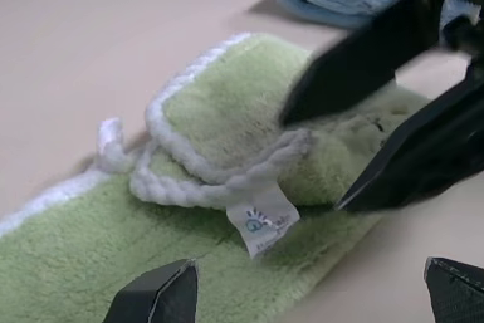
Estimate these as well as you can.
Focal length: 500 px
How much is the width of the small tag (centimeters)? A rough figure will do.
2 centimetres
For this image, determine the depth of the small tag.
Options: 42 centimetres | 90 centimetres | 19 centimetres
19 centimetres
